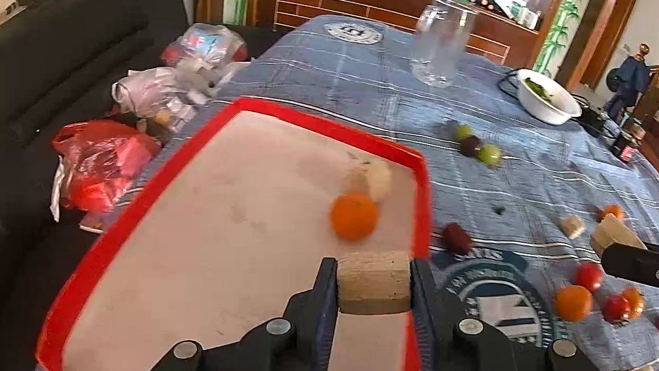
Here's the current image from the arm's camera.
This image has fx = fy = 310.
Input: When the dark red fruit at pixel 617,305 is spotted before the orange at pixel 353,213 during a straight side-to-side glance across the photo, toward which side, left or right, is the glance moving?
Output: left
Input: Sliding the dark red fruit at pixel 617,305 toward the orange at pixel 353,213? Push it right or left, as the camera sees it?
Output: left
